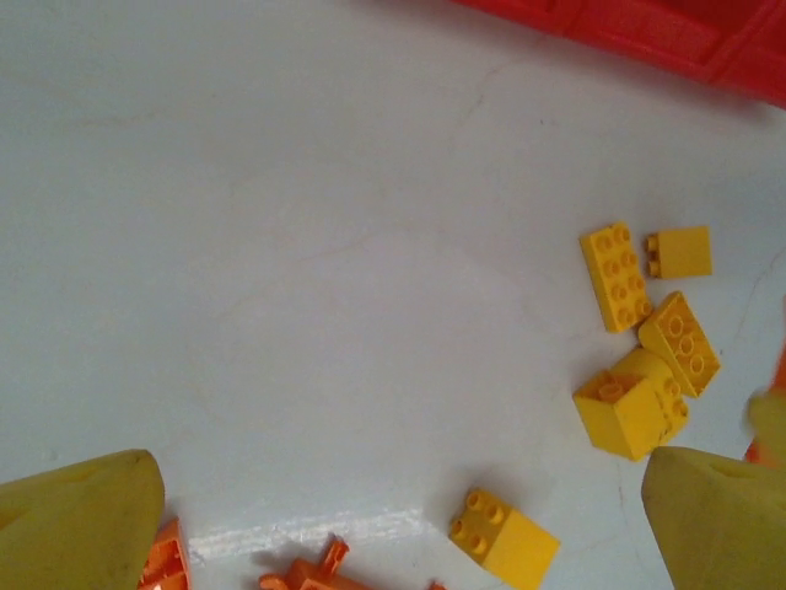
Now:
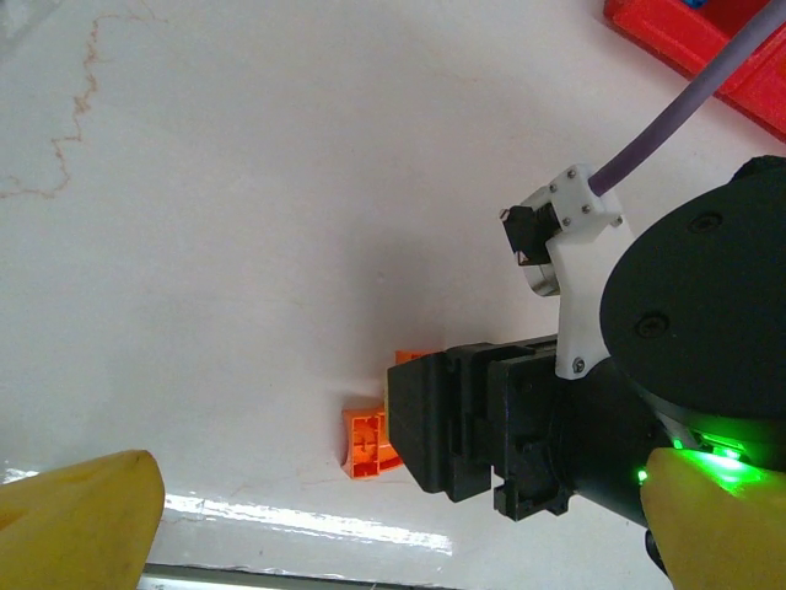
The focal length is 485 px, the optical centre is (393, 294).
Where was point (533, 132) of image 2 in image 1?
[261, 166]
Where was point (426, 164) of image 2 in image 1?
[81, 269]
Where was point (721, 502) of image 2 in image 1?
on the gripper
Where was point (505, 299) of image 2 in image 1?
[265, 416]
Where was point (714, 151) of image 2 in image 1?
[561, 110]
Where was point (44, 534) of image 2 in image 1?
on the gripper
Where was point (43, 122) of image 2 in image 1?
out of view
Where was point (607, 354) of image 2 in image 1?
out of view
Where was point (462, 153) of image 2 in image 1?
[142, 234]
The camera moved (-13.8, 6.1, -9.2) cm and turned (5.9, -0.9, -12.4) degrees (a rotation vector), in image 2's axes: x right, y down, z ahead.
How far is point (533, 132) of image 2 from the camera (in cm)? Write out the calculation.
Match in image 1: (261, 166)
Lens distortion: small
With the camera's turn undone = (261, 166) rotated by (-5.9, 0.9, 12.4) degrees = (297, 195)
Parallax in x = 297 - 533 = -236 px
Pixels from centre = 297 - 393 = -96 px
Depth = (focal length * move right - pixels from centre * move ahead) / parallax = (485 * (-13.8) - (-96) * (-9.2)) / (-236) = (-6693 - 883.2) / (-236) = -7576.2 / (-236) = 32.1 cm
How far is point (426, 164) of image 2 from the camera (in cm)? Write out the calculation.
Match in image 1: (81, 269)
Lens distortion: small
With the camera's turn undone = (81, 269) rotated by (-5.9, 0.9, 12.4) degrees = (101, 254)
Parallax in x = 101 - 426 = -325 px
Pixels from centre = 101 - 393 = -292 px
Depth = (focal length * move right - pixels from centre * move ahead) / parallax = (485 * (-13.8) - (-292) * (-9.2)) / (-325) = (-6693 - 2686.4) / (-325) = -9379.4 / (-325) = 28.9 cm
